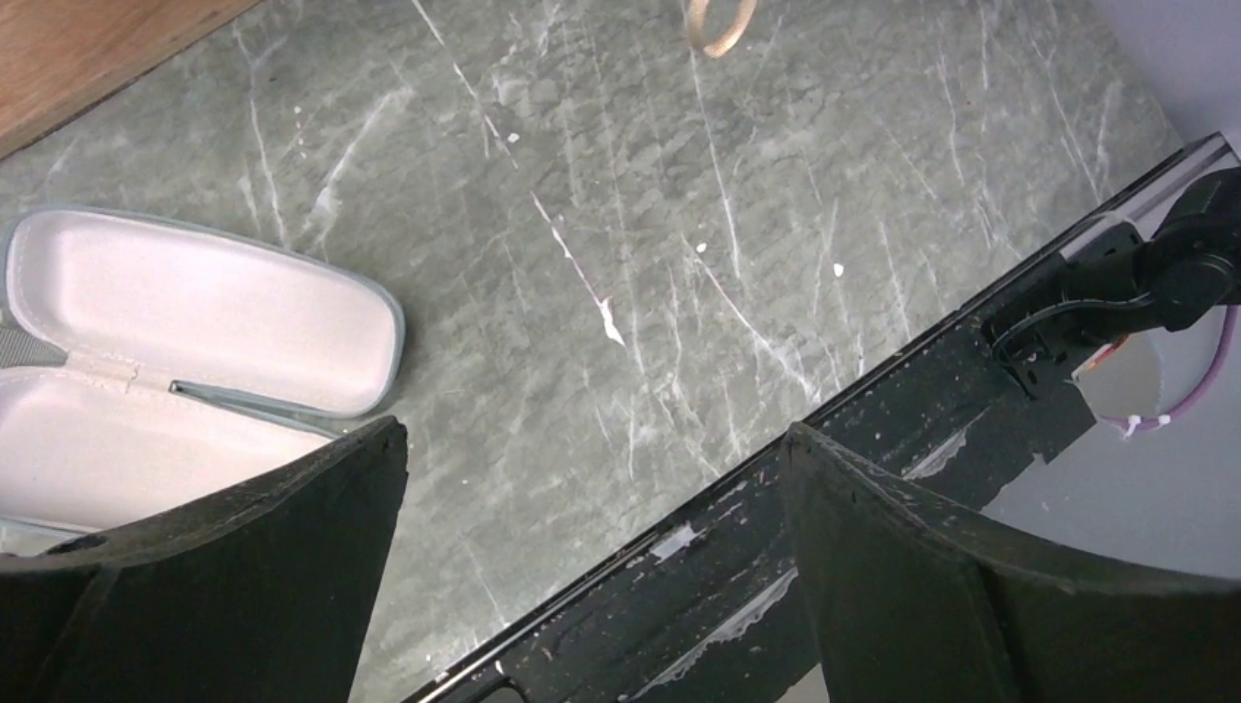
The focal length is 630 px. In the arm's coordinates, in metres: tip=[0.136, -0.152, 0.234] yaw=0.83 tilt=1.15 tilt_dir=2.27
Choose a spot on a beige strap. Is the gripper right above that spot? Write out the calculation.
Beige strap: at (730, 35)
Going straight down, the gripper lands at: (491, 476)
Error right in the image ≈ 0.151 m
Error up in the image ≈ 0.322 m
Image right, in the arm's axes = (cos(yaw), sin(yaw)) = (cos(0.83), sin(0.83)) = (0.675, 0.738)
Image up, in the arm's axes = (-sin(yaw), cos(yaw)) = (-0.738, 0.675)
Move = error right × image right + error up × image up = 0.151 × (0.675, 0.738) + 0.322 × (-0.738, 0.675) = (-0.136, 0.329) m
New position = tip + move = (0.136, -0.152) + (-0.136, 0.329) = (0.000, 0.177) m
Distance to move = √((-0.136)² + 0.329²) = 0.356 m
Lined up (within 0.02 m)? 0.356 ≥ 0.02, so no
